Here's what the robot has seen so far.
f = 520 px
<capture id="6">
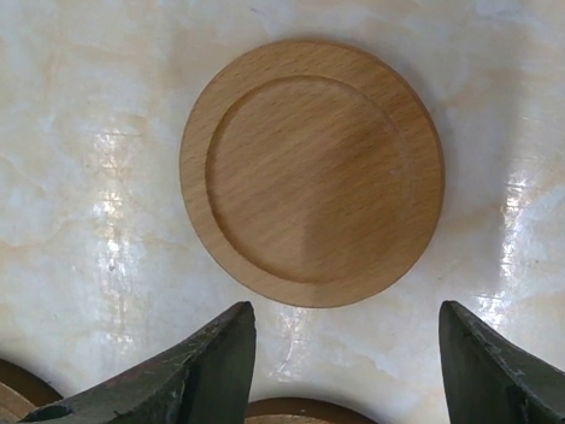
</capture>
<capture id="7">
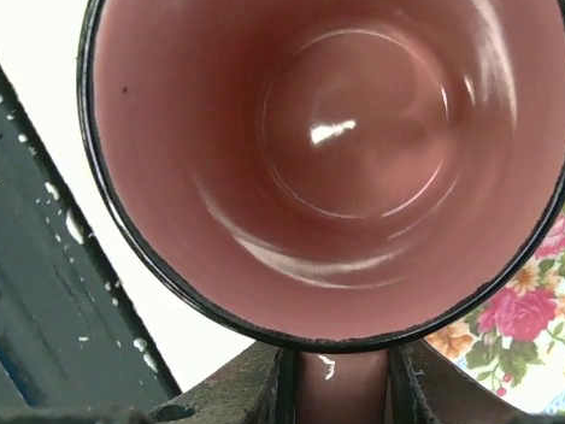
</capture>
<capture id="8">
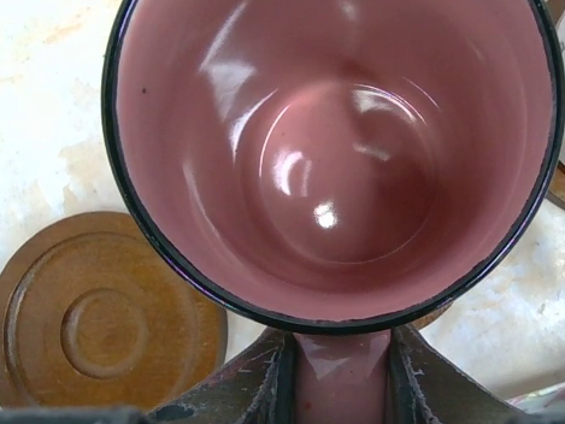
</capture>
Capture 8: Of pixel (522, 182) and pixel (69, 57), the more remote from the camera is pixel (69, 57).
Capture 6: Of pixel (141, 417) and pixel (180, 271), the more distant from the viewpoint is pixel (180, 271).
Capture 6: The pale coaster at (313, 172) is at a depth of 17.5 centimeters.
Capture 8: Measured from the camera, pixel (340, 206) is 13.6 centimeters away.
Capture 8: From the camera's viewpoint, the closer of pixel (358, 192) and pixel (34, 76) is pixel (358, 192).
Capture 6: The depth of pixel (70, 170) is 20.6 centimeters.
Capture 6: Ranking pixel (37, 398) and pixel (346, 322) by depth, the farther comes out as pixel (37, 398).
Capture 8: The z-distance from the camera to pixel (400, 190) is 13.2 centimeters.
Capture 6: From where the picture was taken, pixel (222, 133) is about 18.1 centimeters away.
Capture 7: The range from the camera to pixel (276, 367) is 9.5 centimeters.
